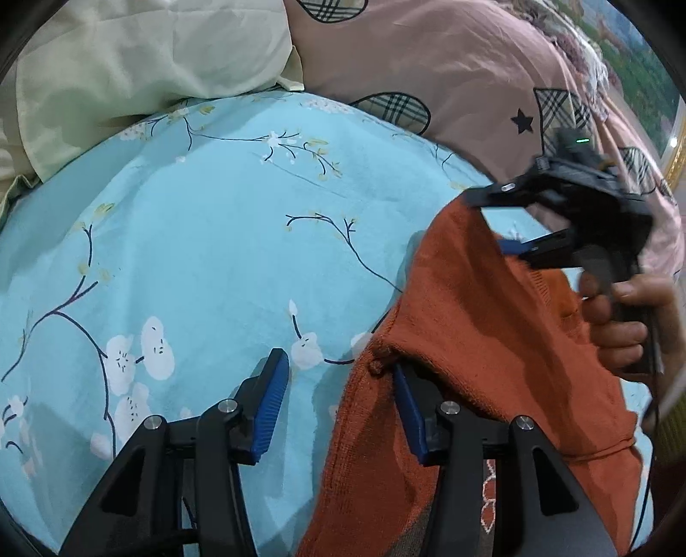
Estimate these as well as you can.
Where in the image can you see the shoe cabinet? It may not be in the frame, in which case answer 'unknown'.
unknown
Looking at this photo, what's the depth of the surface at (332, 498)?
About 8.2 centimetres.
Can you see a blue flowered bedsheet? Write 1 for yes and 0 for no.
1
